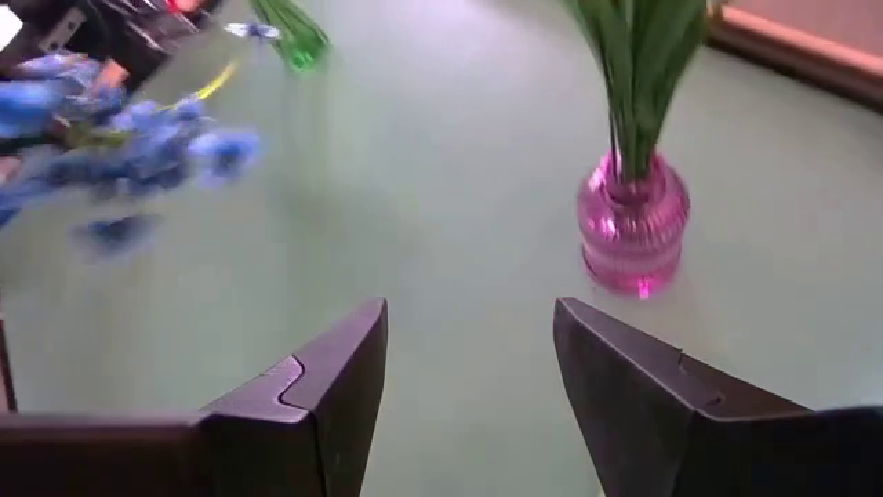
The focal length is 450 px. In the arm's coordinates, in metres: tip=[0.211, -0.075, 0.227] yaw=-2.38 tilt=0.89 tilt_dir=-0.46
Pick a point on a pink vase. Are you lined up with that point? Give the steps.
Pink vase: pixel (633, 227)
Where the gripper would land, going straight down: (588, 412)
Offset right in the image ≈ 0.045 m
Offset up in the image ≈ 0.082 m
Image right, in the arm's axes = (cos(yaw), sin(yaw)) = (cos(-2.38), sin(-2.38)) = (-0.724, -0.690)
Image up, in the arm's axes = (-sin(yaw), cos(yaw)) = (0.690, -0.724)
Move = offset right × image right + offset up × image up = 0.045 × (-0.724, -0.690) + 0.082 × (0.690, -0.724) = (0.024, -0.090) m
Target = tip + move = (0.211, -0.075) + (0.024, -0.090) = (0.235, -0.165) m
Distance to move = √(0.024² + (-0.090)²) = 0.093 m
Lined up (within 0.02 m)? 0.093 ≥ 0.02, so no
